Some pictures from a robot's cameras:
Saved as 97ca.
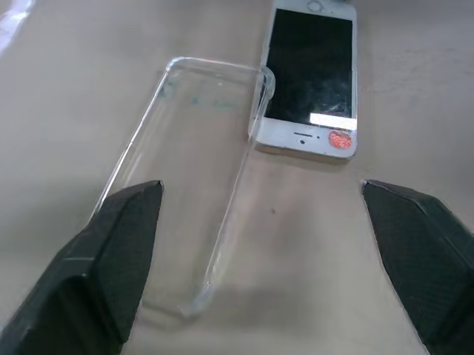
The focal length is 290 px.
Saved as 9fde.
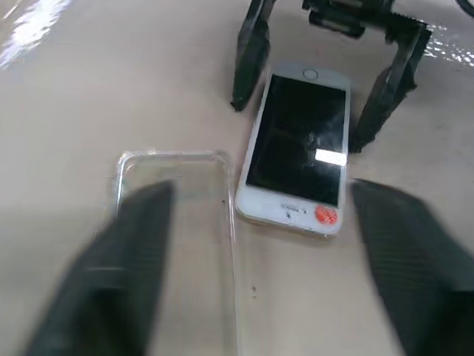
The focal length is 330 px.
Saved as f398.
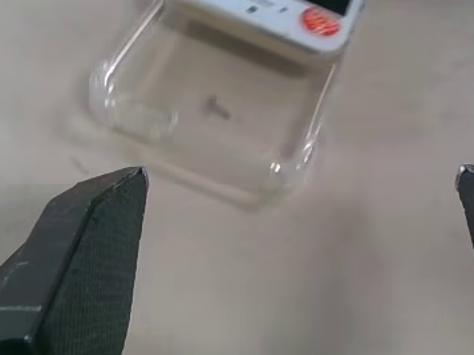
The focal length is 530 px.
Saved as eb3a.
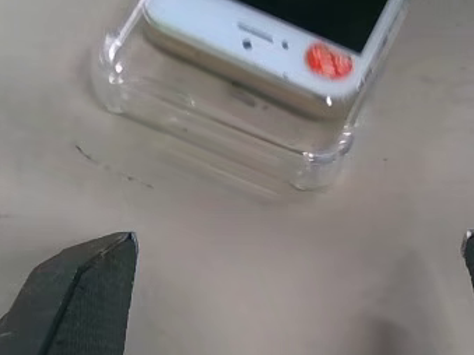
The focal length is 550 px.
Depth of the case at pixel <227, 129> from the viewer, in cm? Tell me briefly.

Around 12.4 centimetres.

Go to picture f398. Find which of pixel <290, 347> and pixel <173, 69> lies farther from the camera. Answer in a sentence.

Pixel <173, 69> is the farther one.

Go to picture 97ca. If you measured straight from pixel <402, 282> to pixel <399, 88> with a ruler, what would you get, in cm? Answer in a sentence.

The distance is about 13.1 centimetres.

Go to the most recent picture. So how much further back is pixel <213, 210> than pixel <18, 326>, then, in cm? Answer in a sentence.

It's 5.0 centimetres farther away.

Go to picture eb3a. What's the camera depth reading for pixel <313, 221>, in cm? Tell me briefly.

About 11.6 centimetres.

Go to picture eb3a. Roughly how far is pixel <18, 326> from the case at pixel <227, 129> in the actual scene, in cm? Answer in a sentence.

The distance is about 6.9 centimetres.

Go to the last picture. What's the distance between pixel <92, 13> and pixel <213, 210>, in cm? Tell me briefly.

Straight line: 6.2 centimetres.

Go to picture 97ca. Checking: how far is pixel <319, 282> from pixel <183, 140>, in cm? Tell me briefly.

Close to 9.2 centimetres.

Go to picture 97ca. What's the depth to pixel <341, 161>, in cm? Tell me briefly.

Close to 14.4 centimetres.

